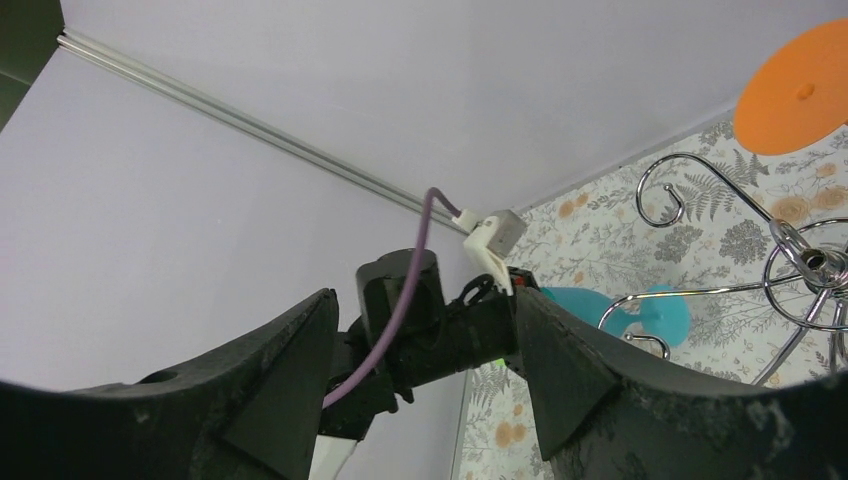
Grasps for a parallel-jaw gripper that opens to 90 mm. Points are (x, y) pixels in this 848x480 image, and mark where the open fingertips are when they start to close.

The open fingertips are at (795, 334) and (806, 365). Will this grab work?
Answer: Yes

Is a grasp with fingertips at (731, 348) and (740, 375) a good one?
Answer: No

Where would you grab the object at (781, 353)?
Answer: [[749, 348], [810, 376]]

